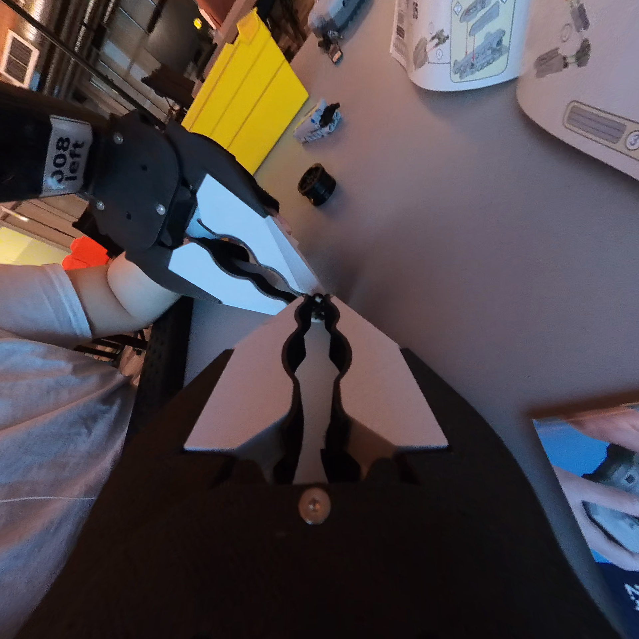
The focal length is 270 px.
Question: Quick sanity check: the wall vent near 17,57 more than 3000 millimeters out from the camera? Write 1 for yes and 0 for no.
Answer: 1

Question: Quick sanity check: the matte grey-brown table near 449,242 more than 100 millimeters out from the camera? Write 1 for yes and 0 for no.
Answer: 1

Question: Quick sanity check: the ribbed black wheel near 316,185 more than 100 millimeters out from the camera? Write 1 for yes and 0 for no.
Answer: 1

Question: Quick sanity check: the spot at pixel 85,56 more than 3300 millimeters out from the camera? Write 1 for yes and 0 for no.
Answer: 1

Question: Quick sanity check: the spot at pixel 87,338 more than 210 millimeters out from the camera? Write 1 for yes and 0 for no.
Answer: 1

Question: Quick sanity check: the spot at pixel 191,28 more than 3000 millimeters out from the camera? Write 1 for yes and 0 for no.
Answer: 1

